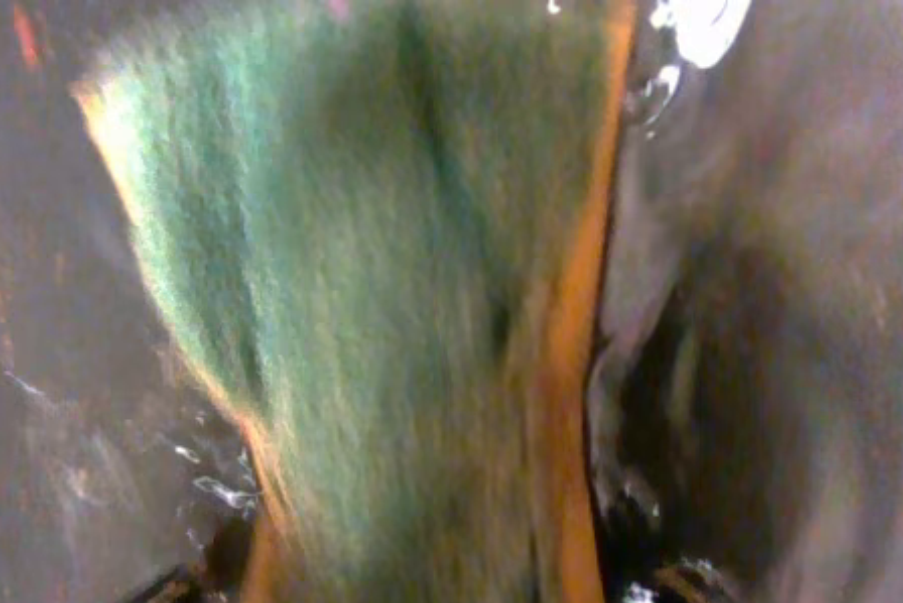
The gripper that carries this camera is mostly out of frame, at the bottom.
Input: Before approaching the sponge, how far must I move horizontally and vertically to be lined up? Answer in centimetres.
Output: Left 0.9cm, up 6.1cm.
Input: How much reach is still needed along the approach axis to get level with the sponge? Answer in centimetres.
Output: 1.3cm.
